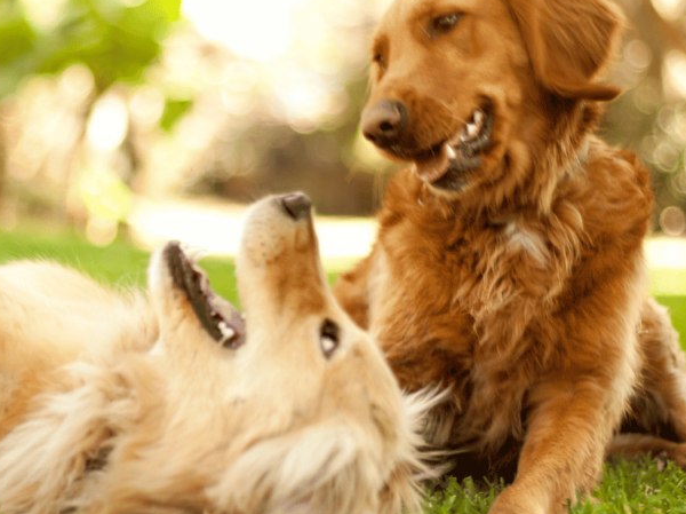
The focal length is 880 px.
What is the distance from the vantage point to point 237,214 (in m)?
25.5

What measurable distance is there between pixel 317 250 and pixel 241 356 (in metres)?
0.37

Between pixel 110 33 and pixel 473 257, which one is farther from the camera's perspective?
pixel 110 33

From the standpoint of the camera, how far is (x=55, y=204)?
20.6 meters

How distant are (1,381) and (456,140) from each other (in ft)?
5.39

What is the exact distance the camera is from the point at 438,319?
3.00 m

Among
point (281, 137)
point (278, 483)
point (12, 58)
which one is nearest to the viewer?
point (278, 483)

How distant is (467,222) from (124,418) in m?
1.42

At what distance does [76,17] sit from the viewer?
14.6 meters

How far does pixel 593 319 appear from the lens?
295cm

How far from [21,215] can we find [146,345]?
19.4 metres

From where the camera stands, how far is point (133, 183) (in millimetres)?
22051

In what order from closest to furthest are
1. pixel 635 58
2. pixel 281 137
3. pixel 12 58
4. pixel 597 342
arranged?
pixel 597 342, pixel 12 58, pixel 635 58, pixel 281 137

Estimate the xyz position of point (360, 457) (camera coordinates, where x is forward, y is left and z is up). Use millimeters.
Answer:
(2140, -42, -489)

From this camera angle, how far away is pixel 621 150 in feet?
11.4

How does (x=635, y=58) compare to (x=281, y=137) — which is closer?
(x=635, y=58)

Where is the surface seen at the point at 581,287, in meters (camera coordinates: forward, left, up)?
(2.97, -0.79, -0.10)

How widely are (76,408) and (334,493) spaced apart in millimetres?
726

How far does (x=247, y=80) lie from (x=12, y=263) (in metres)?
29.0

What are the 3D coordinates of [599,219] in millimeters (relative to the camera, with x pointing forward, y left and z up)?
(3062, -876, 128)

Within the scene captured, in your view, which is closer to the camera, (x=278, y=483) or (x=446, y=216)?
(x=278, y=483)

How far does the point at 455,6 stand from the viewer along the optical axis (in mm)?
3128

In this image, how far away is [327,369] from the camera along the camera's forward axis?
224 cm
